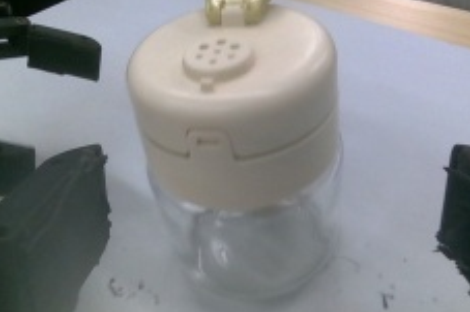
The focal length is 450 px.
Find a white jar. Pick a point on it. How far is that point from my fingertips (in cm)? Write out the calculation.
Where the fingertips would meet: at (270, 166), depth ≈ 11.2 cm
White jar: at (230, 81), depth ≈ 14.8 cm
Forward = object depth − fingertip depth = 14.8 − 11.2 = 3.6 cm
Right of the fingertips ≈ -1.0 cm
Down from the fingertips ≈ -2.6 cm
Total distance = √(forward² + right² + down²) = √(3.6² + (-1.0)² + (-2.6)²) = 4.6 cm
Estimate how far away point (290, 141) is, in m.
0.153
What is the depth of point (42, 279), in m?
0.069
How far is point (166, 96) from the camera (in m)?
0.149
